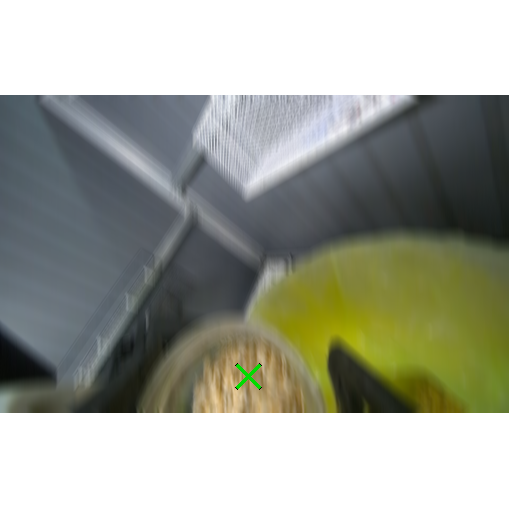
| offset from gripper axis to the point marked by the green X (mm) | right by 0, then down by 12 |
